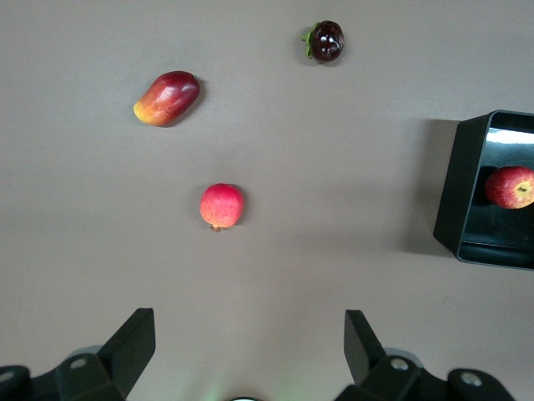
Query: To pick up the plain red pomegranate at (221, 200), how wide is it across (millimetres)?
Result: 79 mm
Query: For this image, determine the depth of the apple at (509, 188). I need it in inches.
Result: 21.0 in
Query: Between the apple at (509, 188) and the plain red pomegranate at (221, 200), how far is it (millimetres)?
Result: 482 mm
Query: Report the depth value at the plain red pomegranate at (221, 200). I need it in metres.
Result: 0.554 m
